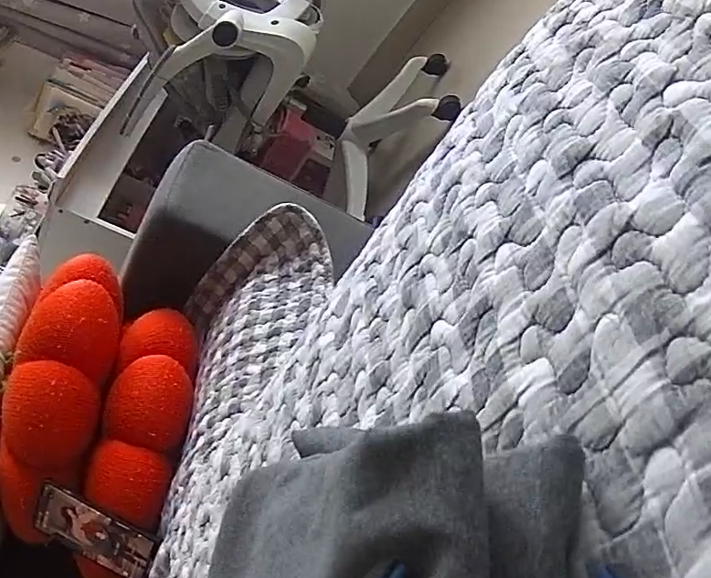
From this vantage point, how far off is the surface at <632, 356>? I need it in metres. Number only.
0.175
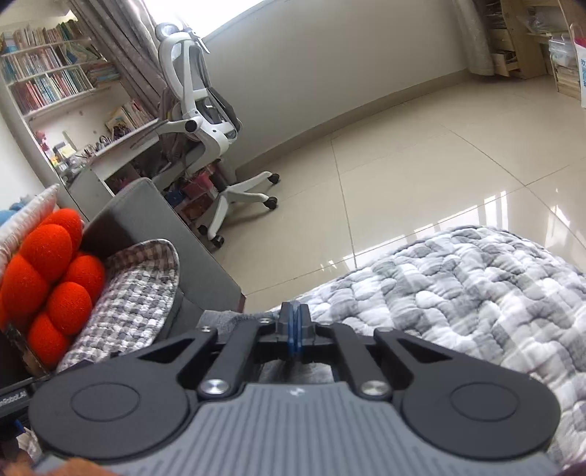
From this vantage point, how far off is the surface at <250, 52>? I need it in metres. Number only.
1.525
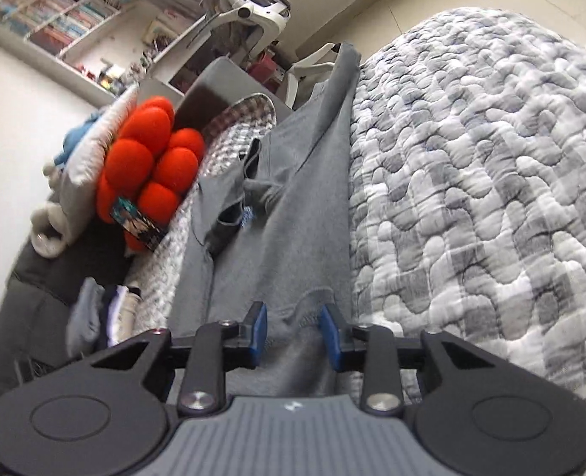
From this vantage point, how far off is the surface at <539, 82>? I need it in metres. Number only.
0.138
